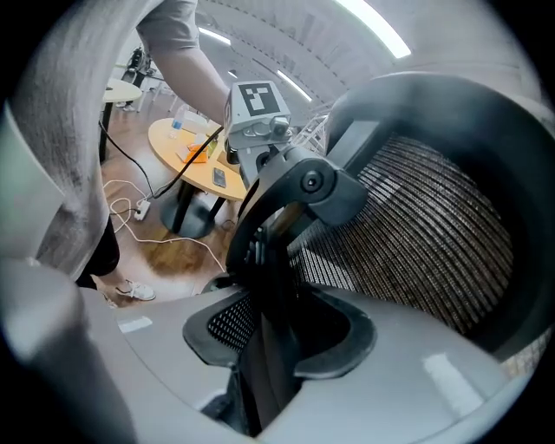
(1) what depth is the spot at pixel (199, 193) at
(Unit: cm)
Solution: 137.4
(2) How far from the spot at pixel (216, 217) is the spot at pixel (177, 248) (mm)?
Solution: 571
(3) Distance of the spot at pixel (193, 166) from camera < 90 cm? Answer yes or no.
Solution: Yes.
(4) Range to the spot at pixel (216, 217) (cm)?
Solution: 136.9
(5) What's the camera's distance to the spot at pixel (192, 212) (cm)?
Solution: 116.6
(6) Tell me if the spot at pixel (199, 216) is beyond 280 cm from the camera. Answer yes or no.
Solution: No.
